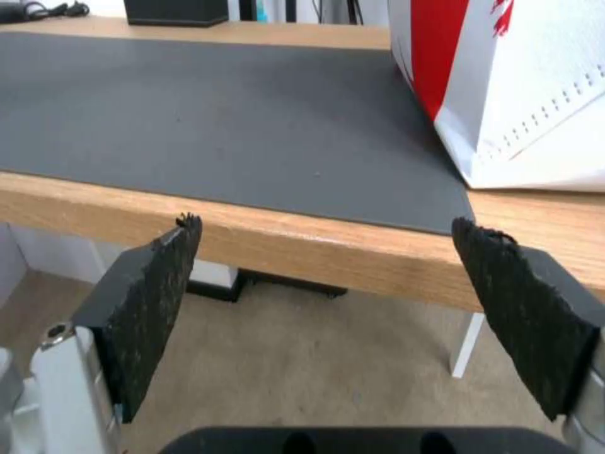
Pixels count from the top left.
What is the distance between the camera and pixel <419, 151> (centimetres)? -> That's 25 centimetres.
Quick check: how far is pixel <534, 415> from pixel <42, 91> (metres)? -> They're about 1.33 metres apart.
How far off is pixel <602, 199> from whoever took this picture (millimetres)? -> Depth: 200 millimetres.
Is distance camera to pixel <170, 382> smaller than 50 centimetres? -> Nope
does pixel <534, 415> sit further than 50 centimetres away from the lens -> Yep
